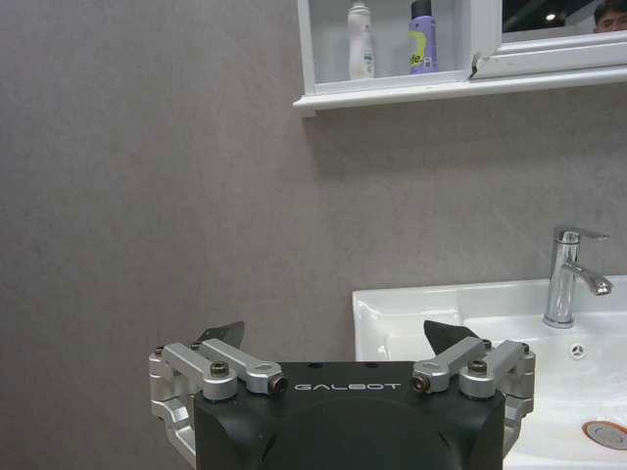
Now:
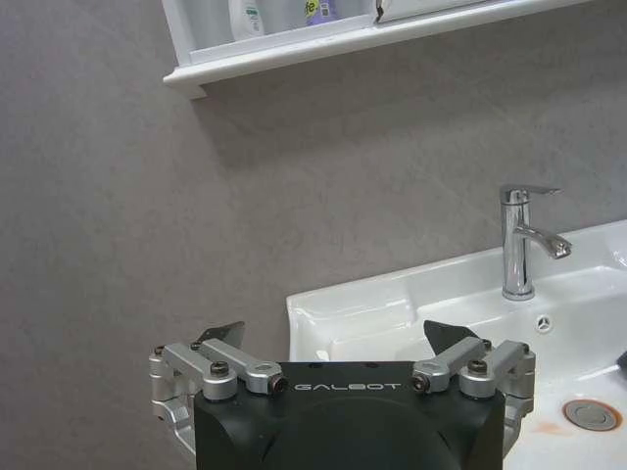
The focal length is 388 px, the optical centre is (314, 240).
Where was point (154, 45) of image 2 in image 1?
[281, 71]
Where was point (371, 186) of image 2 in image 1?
[440, 209]
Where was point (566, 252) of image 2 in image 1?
[607, 290]
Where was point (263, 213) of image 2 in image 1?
[344, 219]
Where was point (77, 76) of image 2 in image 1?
[217, 89]
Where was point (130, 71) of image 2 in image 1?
[258, 90]
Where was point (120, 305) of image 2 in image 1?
[214, 276]
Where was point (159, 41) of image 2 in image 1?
[285, 69]
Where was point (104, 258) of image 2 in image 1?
[209, 235]
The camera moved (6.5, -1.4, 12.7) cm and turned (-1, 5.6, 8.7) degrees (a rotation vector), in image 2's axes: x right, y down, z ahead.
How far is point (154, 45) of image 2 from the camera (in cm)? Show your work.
Same point in image 1: (281, 71)
Lens distortion: small
With the camera's turn undone = (281, 71) rotated by (1, -5.6, -8.7) degrees = (216, 70)
Parallax in x = 216 − 154 = 62 px
Pixels from centre = 216 − 314 = -98 px
Depth = (focal length × move right − pixels from centre × move ahead) / parallax = (388 × 6.5 − (-98) × 12.7) / 62 = (2522 − (-1244.6)) / 62 = 3766.6 / 62 = 60.8 cm
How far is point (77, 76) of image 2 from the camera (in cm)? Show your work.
Same point in image 1: (217, 89)
Lens distortion: small
With the camera's turn undone = (217, 89) rotated by (1, -5.6, -8.7) degrees = (151, 96)
Parallax in x = 151 − 77 = 74 px
Pixels from centre = 151 − 314 = -163 px
Depth = (focal length × move right − pixels from centre × move ahead) / parallax = (388 × 6.5 − (-163) × 12.7) / 74 = (2522 − (-2070.1)) / 74 = 4592.1 / 74 = 62.1 cm
